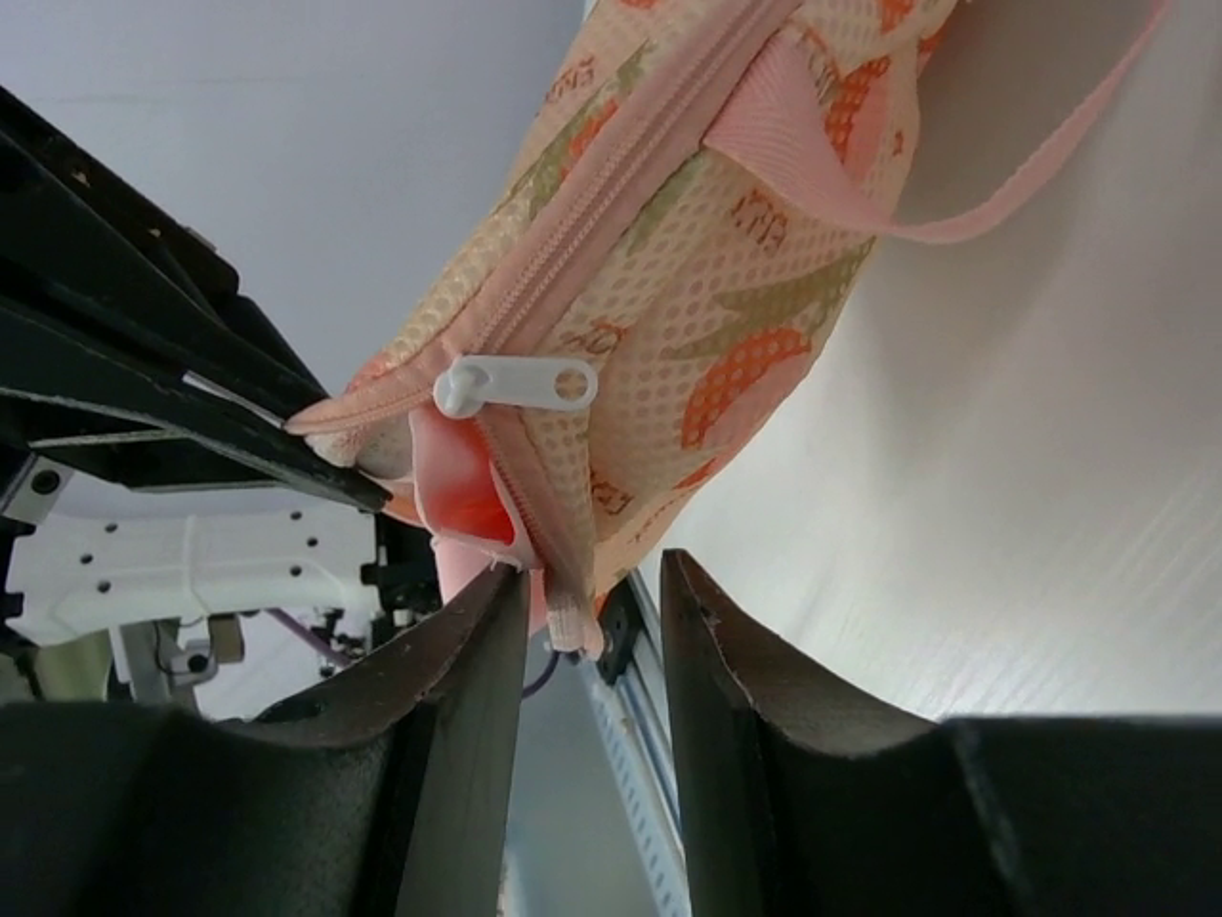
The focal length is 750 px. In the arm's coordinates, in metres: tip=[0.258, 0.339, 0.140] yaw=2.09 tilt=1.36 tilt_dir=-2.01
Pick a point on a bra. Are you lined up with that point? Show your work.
Bra: at (455, 501)
Where the gripper would land if lowered straight down: (1047, 553)
Error right in the image ≈ 0.009 m (measured parallel to the ground, though from here the point appears left of the landing spot)
Error up in the image ≈ 0.012 m
Image right, in the arm's axes = (cos(yaw), sin(yaw)) = (cos(2.09), sin(2.09)) = (-0.496, 0.868)
Image up, in the arm's axes = (-sin(yaw), cos(yaw)) = (-0.868, -0.496)
Move = error right · image right + error up · image up = 0.009 · (-0.496, 0.868) + 0.012 · (-0.868, -0.496) = (-0.015, 0.002) m
New position = tip + move = (0.258, 0.339) + (-0.015, 0.002) = (0.243, 0.341) m
Distance to move = √((-0.015)² + 0.002²) = 0.015 m
Lined up (within 0.02 m)? 0.015 < 0.02, so yes
